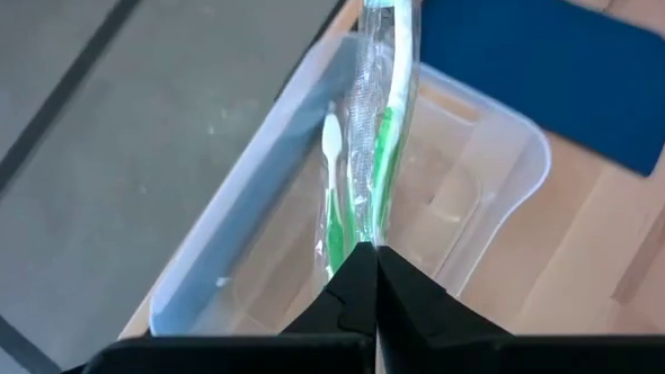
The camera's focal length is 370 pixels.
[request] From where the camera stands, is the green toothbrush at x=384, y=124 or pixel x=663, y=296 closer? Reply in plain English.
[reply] Pretty sure it's the green toothbrush at x=384, y=124.
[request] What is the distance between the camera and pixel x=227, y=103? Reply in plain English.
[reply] Approximately 1218 millimetres.
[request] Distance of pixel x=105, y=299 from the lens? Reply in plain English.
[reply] Around 1159 millimetres.
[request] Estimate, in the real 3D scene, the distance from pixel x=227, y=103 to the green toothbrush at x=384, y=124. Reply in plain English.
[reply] It's about 1180 millimetres.
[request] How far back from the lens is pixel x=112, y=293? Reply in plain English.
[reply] The camera is 1159 millimetres from pixel x=112, y=293.
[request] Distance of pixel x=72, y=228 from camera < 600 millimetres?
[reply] No.
